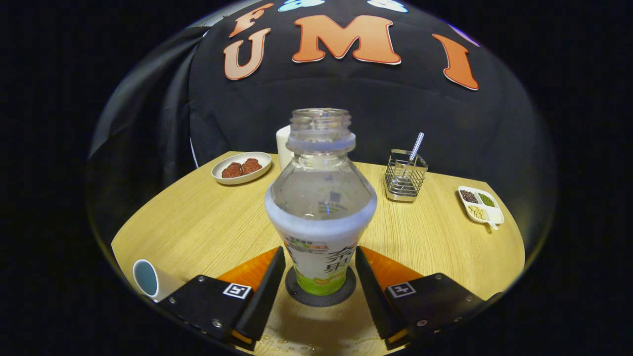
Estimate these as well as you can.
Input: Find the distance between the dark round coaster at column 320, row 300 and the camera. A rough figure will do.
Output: 13 cm
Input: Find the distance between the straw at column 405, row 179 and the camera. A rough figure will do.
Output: 32 cm
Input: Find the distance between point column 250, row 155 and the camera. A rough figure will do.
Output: 54 cm
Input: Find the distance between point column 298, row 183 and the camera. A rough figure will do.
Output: 8 cm
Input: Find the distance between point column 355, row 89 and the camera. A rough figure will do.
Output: 40 cm
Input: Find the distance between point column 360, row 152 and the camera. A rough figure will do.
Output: 52 cm
